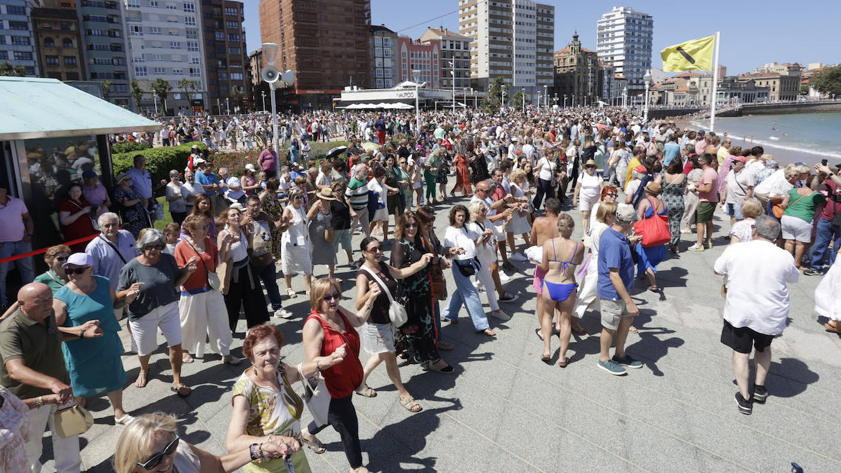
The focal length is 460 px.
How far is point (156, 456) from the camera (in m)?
1.72
